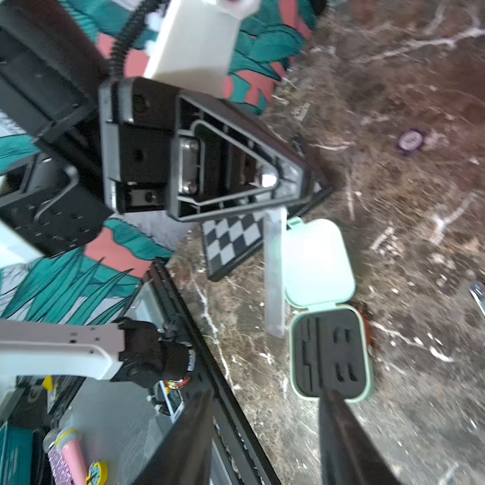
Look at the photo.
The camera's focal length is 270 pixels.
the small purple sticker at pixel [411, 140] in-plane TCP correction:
Right: 21.3 centimetres; up: 4.3 centimetres.
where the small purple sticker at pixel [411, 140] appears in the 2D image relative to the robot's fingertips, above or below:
Above.
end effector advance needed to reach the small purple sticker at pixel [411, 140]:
35.6 centimetres.
